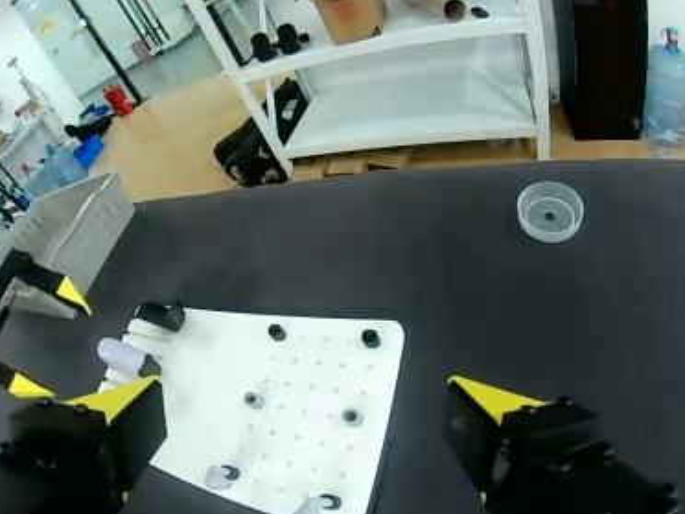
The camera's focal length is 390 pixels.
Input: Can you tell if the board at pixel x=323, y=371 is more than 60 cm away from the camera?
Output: Nope
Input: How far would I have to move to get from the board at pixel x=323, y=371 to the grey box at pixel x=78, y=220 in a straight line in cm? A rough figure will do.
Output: Somewhere around 42 cm.
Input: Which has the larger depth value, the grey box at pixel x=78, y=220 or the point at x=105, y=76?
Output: The point at x=105, y=76, it's more distant.
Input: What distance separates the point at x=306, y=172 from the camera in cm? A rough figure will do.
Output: Looks like 176 cm.
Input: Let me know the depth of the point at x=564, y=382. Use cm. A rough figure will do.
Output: Looks like 22 cm.
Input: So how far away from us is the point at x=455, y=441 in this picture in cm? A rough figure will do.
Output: About 10 cm.
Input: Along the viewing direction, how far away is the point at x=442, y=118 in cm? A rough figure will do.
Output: Estimated at 147 cm.
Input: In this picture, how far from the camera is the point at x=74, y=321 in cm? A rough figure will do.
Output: About 44 cm from the camera.
